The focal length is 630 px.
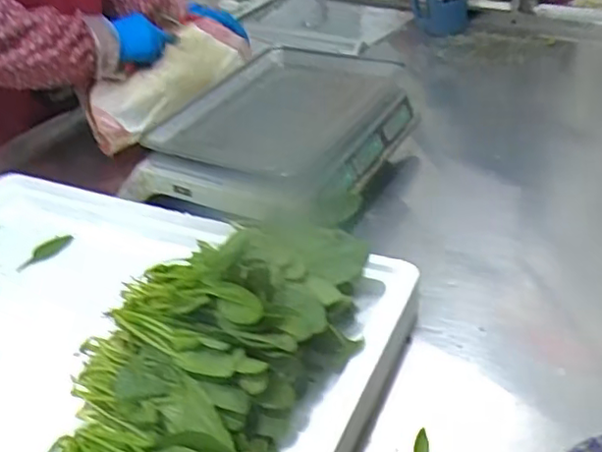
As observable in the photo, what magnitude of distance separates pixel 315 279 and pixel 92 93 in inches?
20.54

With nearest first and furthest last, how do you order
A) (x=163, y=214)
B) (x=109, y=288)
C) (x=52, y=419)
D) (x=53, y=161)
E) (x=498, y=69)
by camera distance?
1. (x=52, y=419)
2. (x=109, y=288)
3. (x=163, y=214)
4. (x=53, y=161)
5. (x=498, y=69)

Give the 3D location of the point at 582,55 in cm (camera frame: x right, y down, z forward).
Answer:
(58.2, -35.2, 130.6)

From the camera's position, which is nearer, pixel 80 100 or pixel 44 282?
pixel 44 282

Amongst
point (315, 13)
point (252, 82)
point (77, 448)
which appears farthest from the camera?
point (315, 13)

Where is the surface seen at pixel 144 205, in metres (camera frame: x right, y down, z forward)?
(-0.190, -0.024, 0.772)

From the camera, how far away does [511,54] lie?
1.223 metres

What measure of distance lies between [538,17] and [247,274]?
103.7 centimetres

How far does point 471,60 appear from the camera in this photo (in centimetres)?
128.5

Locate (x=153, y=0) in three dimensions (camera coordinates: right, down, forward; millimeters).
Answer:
(-282, -431, 1213)

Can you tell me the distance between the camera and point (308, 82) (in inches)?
35.20

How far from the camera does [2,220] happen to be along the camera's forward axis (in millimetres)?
828

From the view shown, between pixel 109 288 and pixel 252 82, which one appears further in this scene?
pixel 252 82

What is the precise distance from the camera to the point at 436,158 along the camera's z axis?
60.75 inches

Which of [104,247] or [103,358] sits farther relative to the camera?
[104,247]

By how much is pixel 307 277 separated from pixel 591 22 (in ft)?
3.366

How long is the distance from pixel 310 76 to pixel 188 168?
263mm

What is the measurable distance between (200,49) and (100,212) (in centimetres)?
39.5

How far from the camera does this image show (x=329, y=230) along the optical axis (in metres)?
0.648

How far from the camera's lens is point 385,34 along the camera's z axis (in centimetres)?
128.3

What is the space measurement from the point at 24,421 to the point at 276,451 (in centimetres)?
23.5

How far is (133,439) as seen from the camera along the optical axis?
48.4 cm

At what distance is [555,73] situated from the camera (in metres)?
1.291
